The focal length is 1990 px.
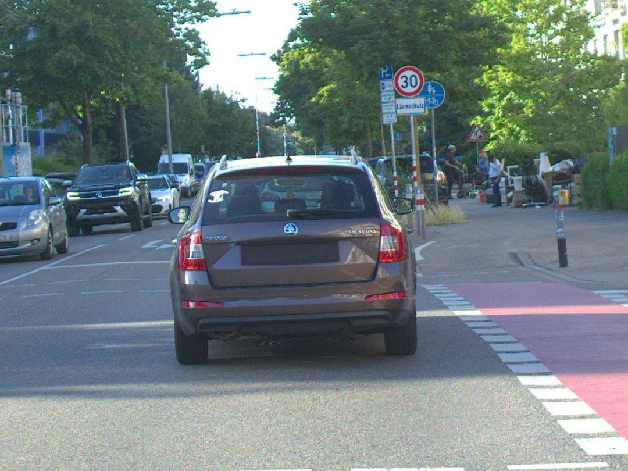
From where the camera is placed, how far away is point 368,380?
42.2 feet

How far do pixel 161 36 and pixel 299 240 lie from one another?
188ft

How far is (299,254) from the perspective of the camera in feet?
42.4

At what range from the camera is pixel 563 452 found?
9792mm

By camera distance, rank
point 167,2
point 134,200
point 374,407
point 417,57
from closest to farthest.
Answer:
point 374,407, point 417,57, point 134,200, point 167,2

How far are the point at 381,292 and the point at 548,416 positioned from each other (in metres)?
2.19

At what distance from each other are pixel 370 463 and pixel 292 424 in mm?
1468

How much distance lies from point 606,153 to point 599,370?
107ft

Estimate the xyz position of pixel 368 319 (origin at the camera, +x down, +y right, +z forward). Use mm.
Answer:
(544, 352, 12960)

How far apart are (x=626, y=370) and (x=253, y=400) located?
8.49 feet

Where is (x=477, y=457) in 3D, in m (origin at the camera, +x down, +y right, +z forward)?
(1.08, 0.80, 9.72)

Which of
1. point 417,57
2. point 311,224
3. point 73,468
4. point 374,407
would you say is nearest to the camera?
point 73,468

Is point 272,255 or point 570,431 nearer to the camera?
point 570,431

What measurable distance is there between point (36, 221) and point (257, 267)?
22.3m

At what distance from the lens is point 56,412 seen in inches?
465

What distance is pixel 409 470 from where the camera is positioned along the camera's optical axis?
9.51 metres

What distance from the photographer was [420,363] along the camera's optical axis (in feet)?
45.3

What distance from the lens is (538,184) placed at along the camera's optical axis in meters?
53.0

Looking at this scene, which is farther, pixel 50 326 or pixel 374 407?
pixel 50 326

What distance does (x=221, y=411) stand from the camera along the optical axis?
11585 millimetres

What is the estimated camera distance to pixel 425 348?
13746 millimetres

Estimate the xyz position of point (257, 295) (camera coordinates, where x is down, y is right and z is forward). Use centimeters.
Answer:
(38, -36, 1281)

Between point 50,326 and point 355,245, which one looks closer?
point 355,245
